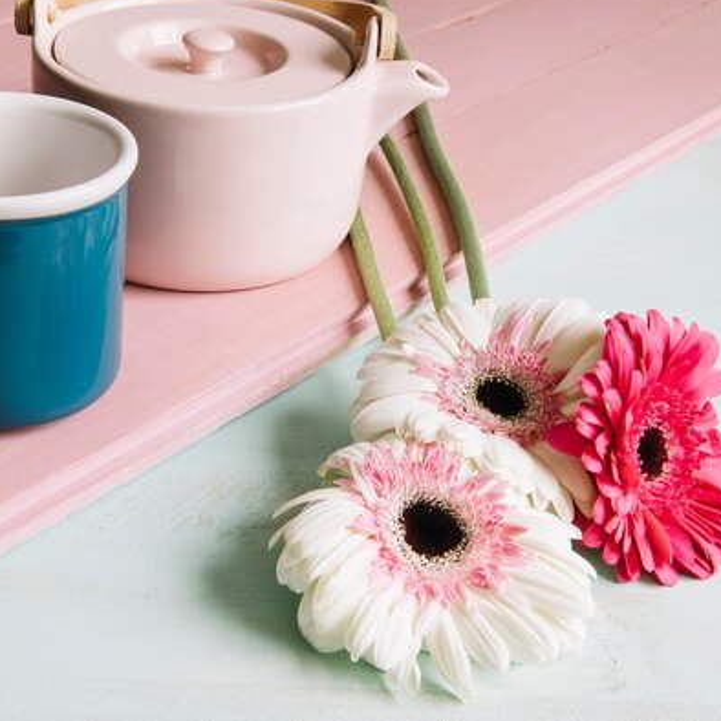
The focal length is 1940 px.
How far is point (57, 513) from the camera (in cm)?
71.0
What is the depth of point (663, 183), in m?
0.982
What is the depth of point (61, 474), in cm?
71.0
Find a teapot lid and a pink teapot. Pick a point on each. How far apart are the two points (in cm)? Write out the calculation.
Teapot lid: at (204, 50), depth ~ 76.0 cm
Pink teapot: at (229, 119), depth ~ 74.3 cm
Offset across the image ~ 3.1 cm
Depth offset = 76.0 - 74.3 = 1.7 cm
Total distance = sqrt(offset across the image**2 + depth offset**2) = sqrt(3.1**2 + 1.7**2) = 3.5 cm
